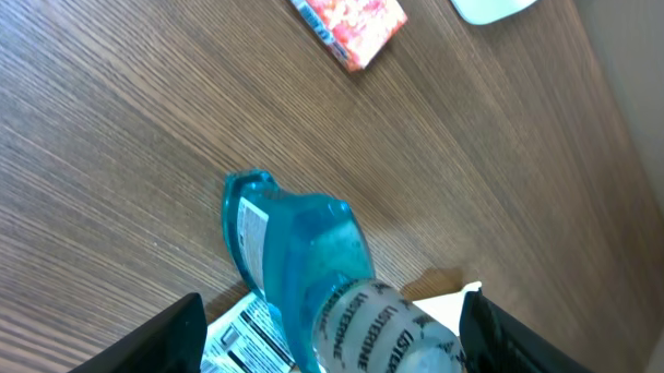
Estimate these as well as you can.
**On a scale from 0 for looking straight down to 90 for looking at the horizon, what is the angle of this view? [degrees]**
30 degrees

